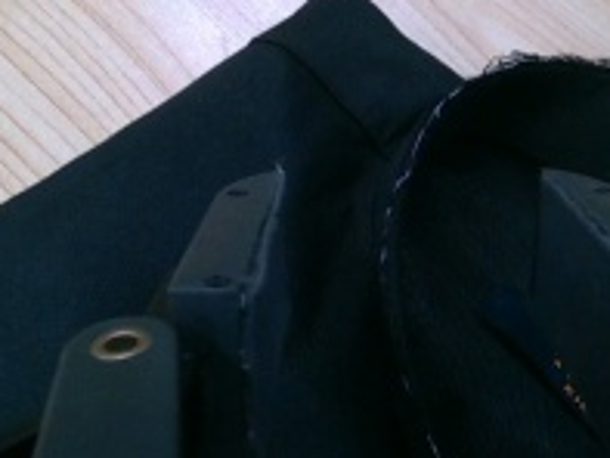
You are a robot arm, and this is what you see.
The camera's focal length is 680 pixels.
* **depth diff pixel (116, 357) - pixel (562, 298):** -24 millimetres
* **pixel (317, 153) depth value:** 141 millimetres
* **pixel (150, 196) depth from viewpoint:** 126 millimetres
